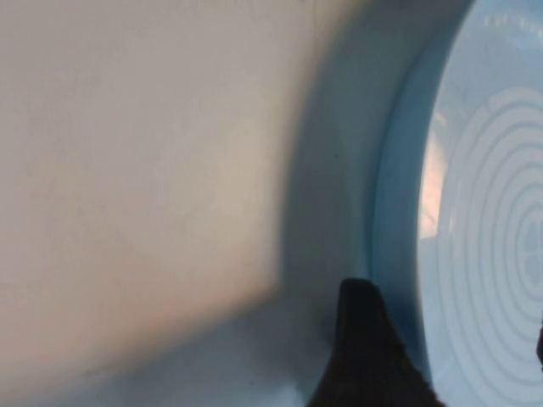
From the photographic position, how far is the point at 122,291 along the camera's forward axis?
9.8cm

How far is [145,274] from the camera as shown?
10.1 cm

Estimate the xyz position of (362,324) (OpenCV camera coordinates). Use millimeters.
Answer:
(18, 21, 97)

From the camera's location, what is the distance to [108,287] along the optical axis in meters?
0.10

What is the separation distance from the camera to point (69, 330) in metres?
0.09

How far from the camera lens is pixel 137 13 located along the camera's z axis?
104mm

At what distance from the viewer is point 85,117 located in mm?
97

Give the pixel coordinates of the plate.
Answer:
(484, 213)

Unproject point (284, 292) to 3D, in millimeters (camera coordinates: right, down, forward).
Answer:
(4, 19, 119)

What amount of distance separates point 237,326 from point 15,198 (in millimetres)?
51

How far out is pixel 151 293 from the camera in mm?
101

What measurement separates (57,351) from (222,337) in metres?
0.03

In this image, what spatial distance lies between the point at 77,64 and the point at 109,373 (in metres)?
0.06

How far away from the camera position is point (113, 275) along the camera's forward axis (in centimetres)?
9.7
